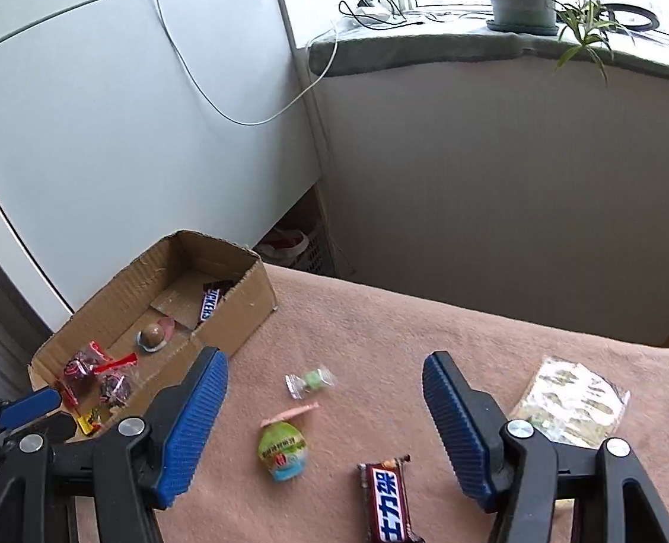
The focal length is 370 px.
What depth would a depth sensor at the camera report for the point at (x=461, y=184)? A rough figure will do. Tell me briefly.

Around 70 centimeters.

What depth would a depth sensor at the camera report for the point at (x=372, y=422)? A rough figure will do. Tell me briefly.

Around 27 centimeters.

What depth would a depth sensor at the camera report for the point at (x=467, y=297)? A rough figure will do. Tell me briefly.

Around 89 centimeters.

What depth would a depth sensor at the camera report for the point at (x=59, y=41)? A rough figure will do. Tell me briefly.

Around 28 centimeters.

What depth would a depth sensor at the camera report for the point at (x=269, y=174)? A rough figure will do. Tell me briefly.

Around 71 centimeters.

What depth would a depth sensor at the camera report for the point at (x=349, y=416)? A rough figure will do. Tell me briefly.

Around 28 centimeters.

